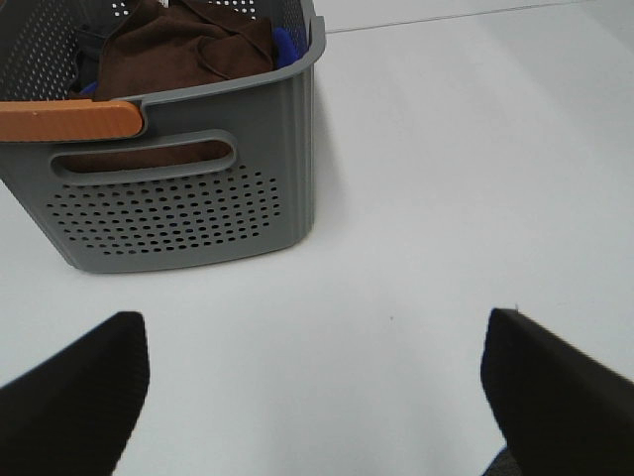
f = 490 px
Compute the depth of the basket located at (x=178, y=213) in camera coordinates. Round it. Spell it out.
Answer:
thirty-eight centimetres
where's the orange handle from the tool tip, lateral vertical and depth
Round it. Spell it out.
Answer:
fourteen centimetres to the left, two centimetres up and nineteen centimetres forward
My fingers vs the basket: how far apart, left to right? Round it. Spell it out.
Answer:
ten centimetres to the left
